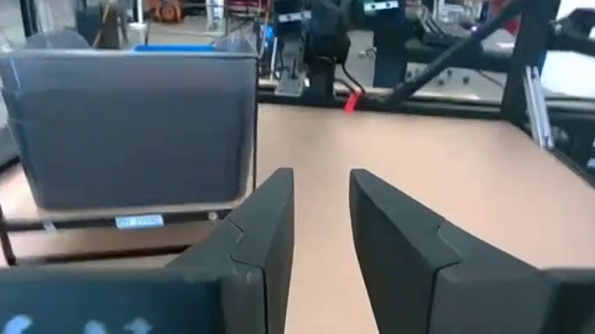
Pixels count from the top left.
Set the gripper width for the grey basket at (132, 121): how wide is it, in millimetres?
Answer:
It measures about 180 mm.
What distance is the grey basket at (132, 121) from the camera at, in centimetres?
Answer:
Roughly 30.7 cm from the viewpoint.
